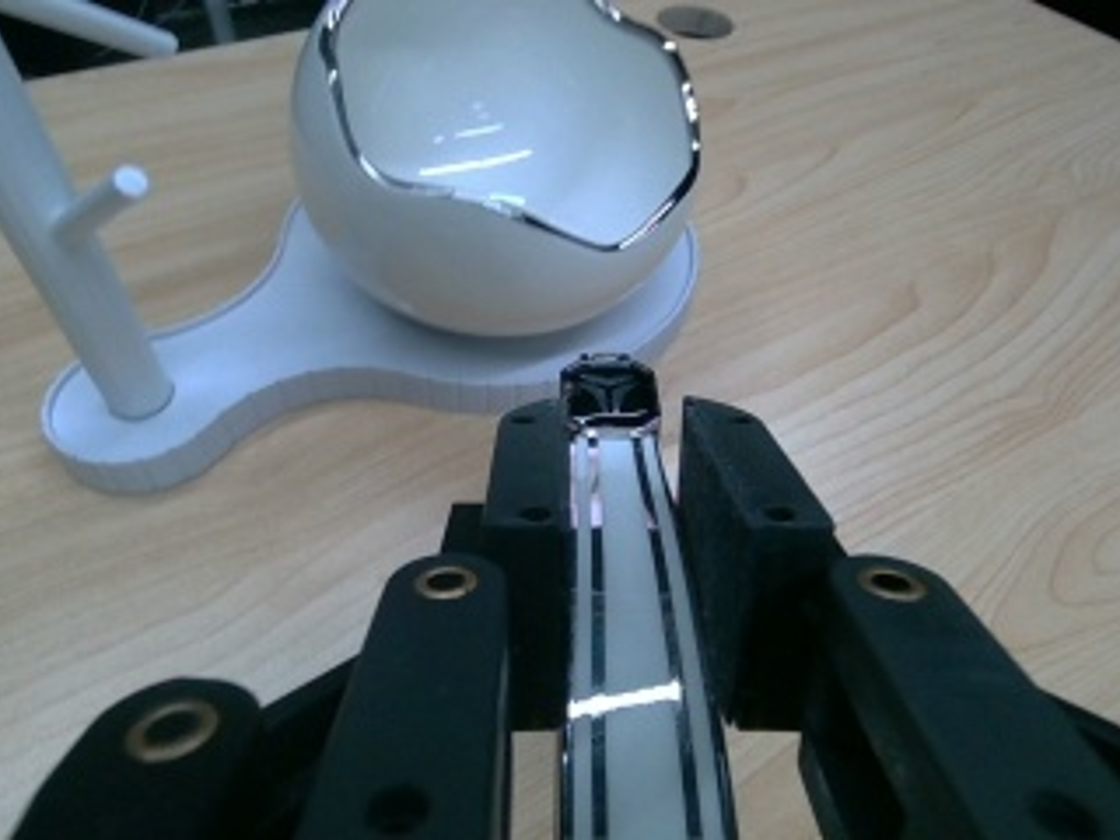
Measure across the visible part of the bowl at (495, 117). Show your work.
Physical size ≈ 12.6 cm
Edge pixels: (295, 168), (698, 168)
Size in pixels = 698 − 295 = 403 px
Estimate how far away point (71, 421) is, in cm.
23.7
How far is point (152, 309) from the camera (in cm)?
29.0
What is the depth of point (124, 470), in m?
0.230
